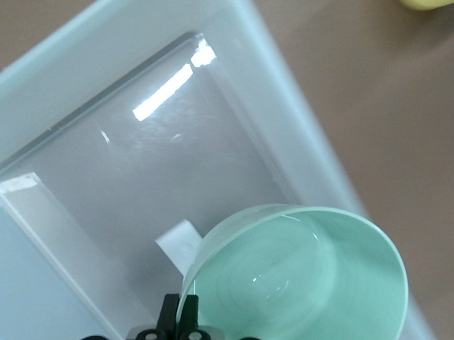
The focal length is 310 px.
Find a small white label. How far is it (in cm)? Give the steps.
Pixel: (178, 240)
Endpoints: (169, 259), (199, 234)
Span in pixels = sqrt((199 - 169)**2 + (259 - 234)**2) = 39 px
Real span ~ 3.6 cm
Depth = focal length * real span / span in pixels = 310 * 3.6 / 39 = 28.6 cm
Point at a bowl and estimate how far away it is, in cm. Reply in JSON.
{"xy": [302, 297], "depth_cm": 20.0}
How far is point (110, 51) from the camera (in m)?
0.190
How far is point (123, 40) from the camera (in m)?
0.188
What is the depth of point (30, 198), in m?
0.264
